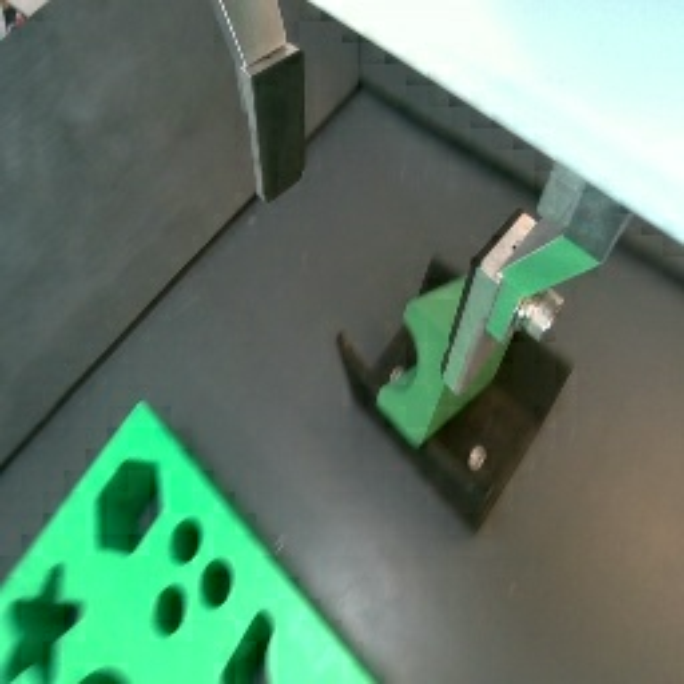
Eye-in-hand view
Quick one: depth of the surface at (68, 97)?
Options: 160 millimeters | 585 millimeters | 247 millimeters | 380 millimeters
380 millimeters
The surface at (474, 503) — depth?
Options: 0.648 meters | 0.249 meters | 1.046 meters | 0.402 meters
0.249 meters
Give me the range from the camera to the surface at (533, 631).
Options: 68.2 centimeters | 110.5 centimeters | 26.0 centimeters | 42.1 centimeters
26.0 centimeters
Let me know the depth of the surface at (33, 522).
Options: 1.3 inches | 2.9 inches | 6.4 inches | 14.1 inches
14.1 inches
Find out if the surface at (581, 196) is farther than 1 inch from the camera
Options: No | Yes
Yes
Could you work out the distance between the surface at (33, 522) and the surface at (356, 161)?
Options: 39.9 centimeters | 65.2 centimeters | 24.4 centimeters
39.9 centimeters
